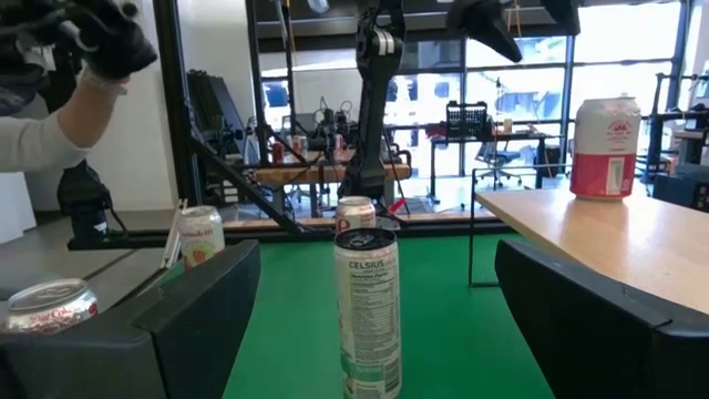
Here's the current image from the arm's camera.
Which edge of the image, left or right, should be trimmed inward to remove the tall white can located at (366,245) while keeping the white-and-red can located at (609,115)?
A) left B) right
A
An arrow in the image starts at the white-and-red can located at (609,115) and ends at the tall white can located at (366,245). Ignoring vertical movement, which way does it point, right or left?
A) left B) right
A
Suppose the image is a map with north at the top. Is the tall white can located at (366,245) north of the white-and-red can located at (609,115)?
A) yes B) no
B
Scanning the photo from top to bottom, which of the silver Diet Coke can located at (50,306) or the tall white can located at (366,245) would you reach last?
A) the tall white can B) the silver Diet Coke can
B
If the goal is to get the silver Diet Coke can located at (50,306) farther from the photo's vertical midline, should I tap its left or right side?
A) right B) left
A
